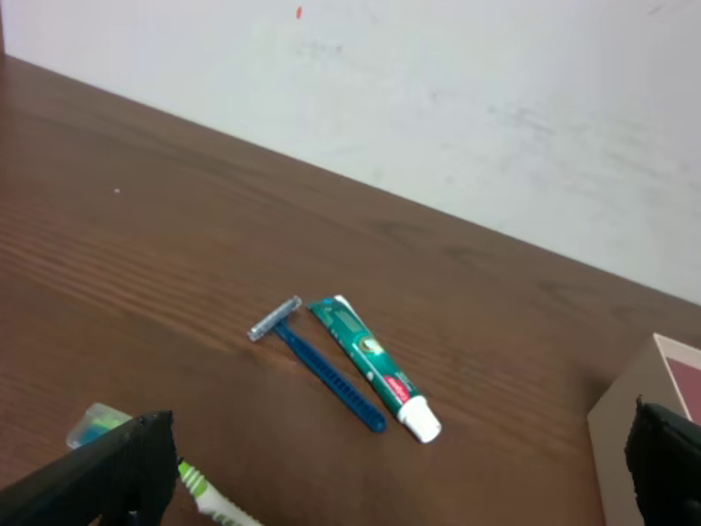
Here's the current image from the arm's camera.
> depth from camera for the spot at (637, 91)
Give it in cm. A rough figure will do. Return JSON.
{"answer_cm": 50}
> what is distance between the spot at (637, 91) and the spot at (143, 130)
Give it in cm. A rough figure will do. Return JSON.
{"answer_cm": 56}
> How far is the spot at (253, 114) from me, looking through this camera, in cm? A rough figure will do. Return JSON.
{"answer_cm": 61}
> Report the point-to-point distance between the spot at (265, 460) and the spot at (253, 114). Give it in cm. A rough figure will do. Return JSON.
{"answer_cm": 46}
> Find how much deeper the spot at (29, 288) is than the spot at (265, 460) in this image. Give it in cm. A rough figure will do. Return JSON.
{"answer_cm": 6}
> Let me know the depth of the spot at (427, 453). Give it in cm. A rough figure will do. Return JSON.
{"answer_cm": 30}
